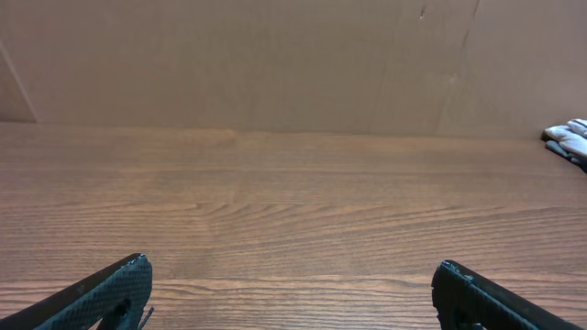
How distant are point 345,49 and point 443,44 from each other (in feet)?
0.612

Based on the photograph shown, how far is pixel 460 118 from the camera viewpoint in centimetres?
63.9

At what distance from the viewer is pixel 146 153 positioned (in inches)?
19.66

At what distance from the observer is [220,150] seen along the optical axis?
52.8 cm

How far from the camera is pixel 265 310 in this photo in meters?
0.267

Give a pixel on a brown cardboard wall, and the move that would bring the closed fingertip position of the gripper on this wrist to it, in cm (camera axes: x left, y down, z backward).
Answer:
(276, 64), offset (3.2, -22.0, -45.2)

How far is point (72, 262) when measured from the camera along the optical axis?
298 millimetres

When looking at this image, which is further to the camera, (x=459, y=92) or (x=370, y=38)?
(x=459, y=92)

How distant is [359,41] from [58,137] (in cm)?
56.8

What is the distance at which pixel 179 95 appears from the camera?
0.564m

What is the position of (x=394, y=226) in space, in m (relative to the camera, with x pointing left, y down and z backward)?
(-0.128, 0.078, -0.381)

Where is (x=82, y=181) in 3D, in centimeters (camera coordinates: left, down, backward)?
(30.2, 2.1, -41.9)

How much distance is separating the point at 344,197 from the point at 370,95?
0.853ft

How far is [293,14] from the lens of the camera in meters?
0.504

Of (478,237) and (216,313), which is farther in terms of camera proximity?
(478,237)

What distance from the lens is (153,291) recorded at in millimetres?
275

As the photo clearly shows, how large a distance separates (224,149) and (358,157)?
0.242m
